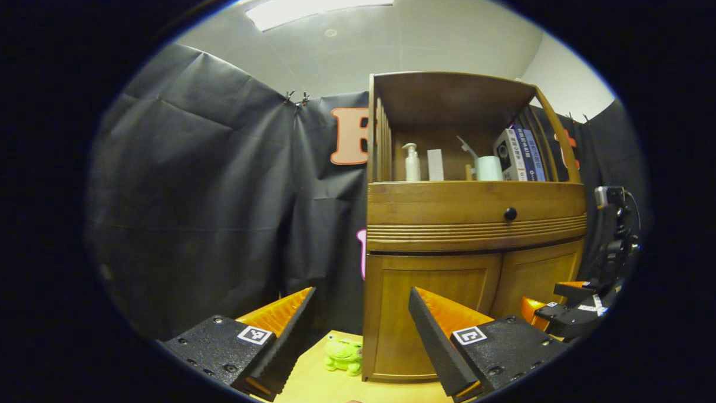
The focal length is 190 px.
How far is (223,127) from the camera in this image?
0.454 m

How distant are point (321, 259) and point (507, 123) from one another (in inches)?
39.35

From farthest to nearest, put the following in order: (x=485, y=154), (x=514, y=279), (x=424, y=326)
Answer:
(x=485, y=154) → (x=514, y=279) → (x=424, y=326)

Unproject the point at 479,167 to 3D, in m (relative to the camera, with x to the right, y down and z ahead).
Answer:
(0.334, -0.109, 0.436)

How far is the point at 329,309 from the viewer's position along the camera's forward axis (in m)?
0.703

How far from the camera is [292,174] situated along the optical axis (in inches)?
29.18

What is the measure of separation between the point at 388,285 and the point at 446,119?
2.300ft

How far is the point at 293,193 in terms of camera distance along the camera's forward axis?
71.9 cm

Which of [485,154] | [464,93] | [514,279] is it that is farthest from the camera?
[485,154]

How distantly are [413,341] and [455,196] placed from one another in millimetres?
358

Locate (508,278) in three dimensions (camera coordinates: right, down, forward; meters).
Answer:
(0.290, 0.170, 0.248)

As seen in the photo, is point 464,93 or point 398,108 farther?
point 398,108

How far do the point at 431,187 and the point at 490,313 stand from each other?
0.331 metres

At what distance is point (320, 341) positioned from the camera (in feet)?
1.979

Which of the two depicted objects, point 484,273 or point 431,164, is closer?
point 484,273

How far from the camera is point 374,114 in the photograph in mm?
421

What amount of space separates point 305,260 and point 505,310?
26.57 inches

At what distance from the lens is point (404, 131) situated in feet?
2.352

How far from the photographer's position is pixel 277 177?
660 mm

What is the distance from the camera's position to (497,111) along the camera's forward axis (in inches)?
19.20

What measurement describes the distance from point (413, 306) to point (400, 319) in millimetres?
251

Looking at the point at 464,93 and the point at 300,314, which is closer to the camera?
the point at 300,314

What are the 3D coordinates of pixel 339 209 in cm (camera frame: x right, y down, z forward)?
(-7.2, 3.4, 74.2)
